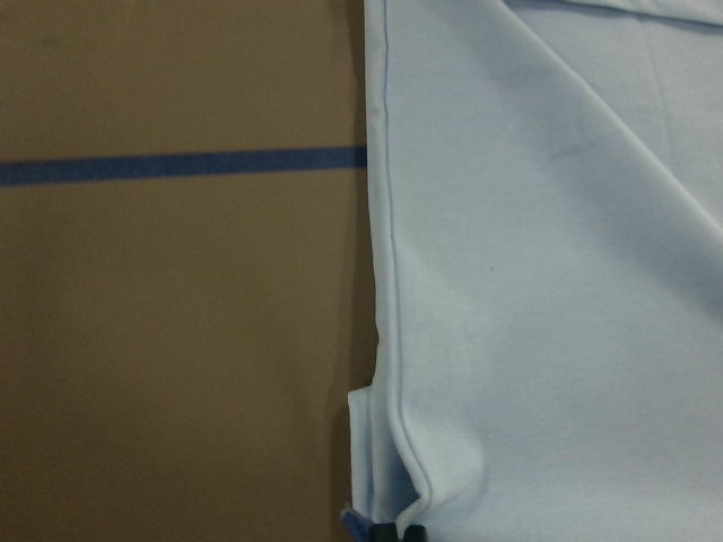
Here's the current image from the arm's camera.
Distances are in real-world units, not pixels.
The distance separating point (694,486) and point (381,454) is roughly 12 centimetres.
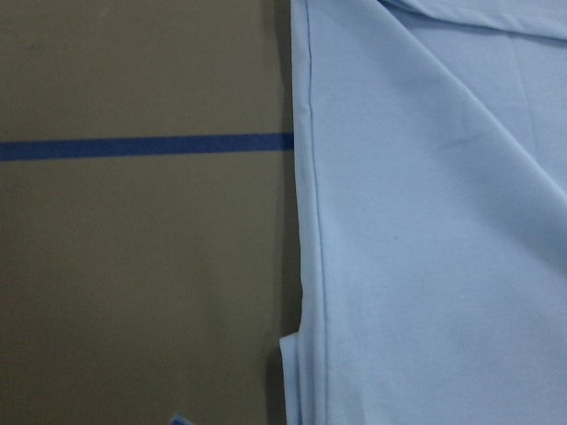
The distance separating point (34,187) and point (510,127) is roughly 25 centimetres.
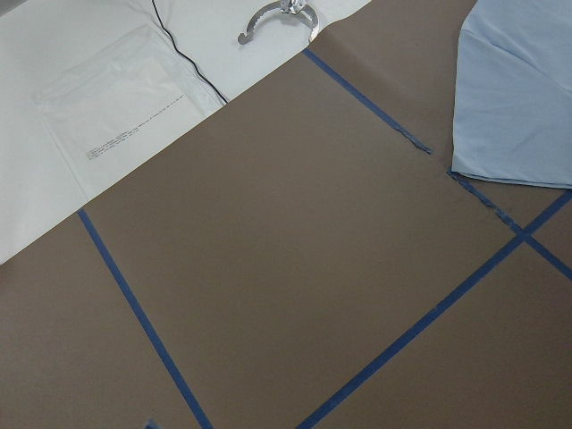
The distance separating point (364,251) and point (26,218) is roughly 60 centimetres.
